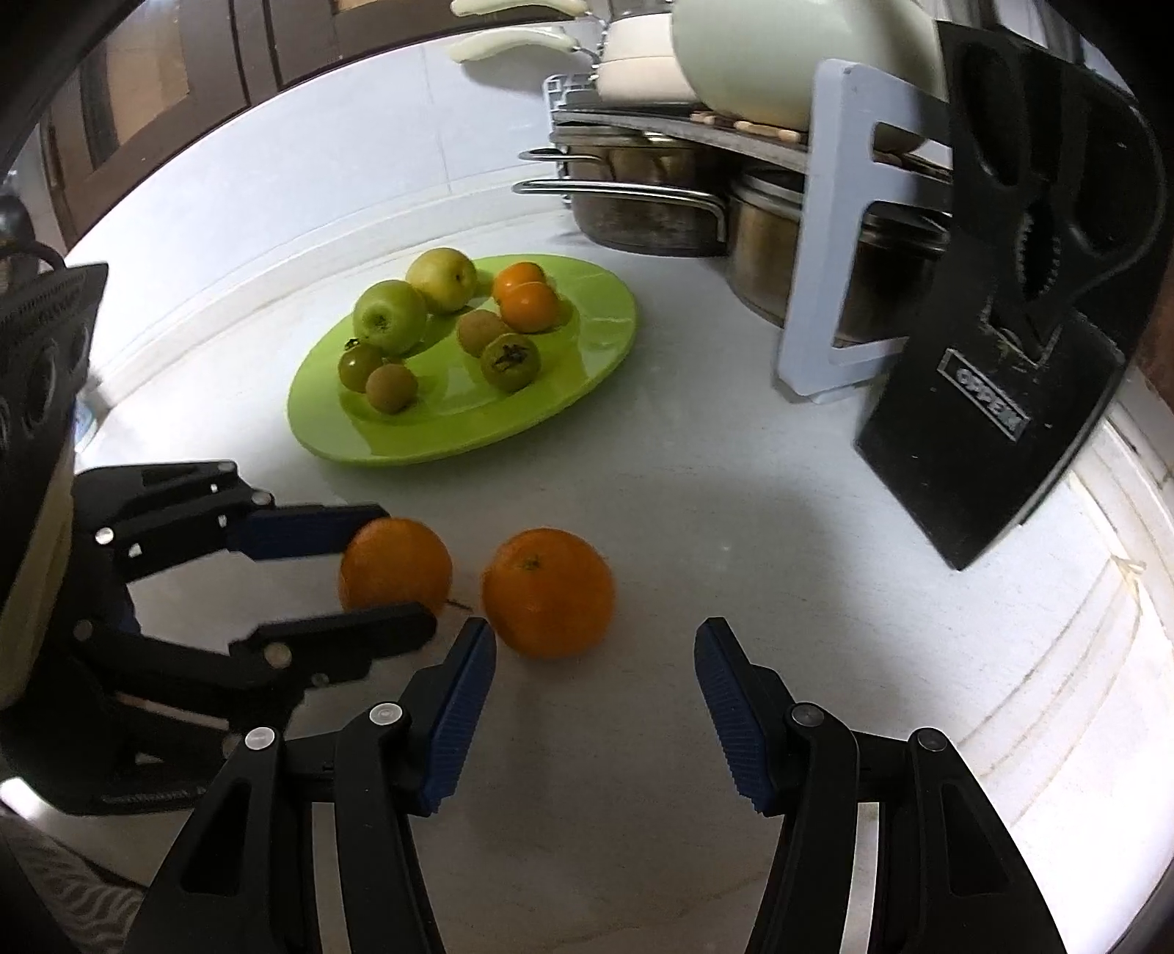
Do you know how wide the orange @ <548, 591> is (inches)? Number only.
1.6
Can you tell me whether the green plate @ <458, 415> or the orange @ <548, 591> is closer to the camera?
orange
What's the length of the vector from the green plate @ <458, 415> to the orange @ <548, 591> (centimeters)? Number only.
11.9
